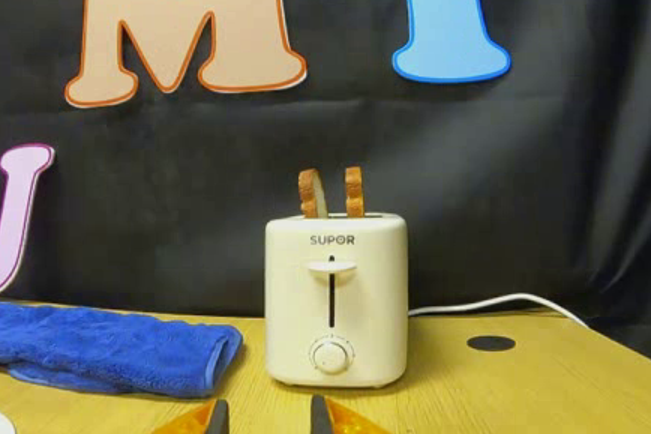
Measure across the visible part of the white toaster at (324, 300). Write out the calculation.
Actual size ≈ 12.7 cm
Edge pixels: (264, 300), (407, 300)
Apparent size = 407 - 264 = 143 px
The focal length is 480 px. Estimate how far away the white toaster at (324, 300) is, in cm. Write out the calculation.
Depth = focal length * actual size / apparent size = 480 * 12.7 / 143 = 42.6 cm
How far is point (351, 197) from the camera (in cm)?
48.3
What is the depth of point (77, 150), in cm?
73.2
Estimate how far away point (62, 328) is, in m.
0.49
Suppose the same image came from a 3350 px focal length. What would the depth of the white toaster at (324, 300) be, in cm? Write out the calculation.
Depth = focal length * actual size / apparent size = 3350 * 12.7 / 143 = 297.5 cm
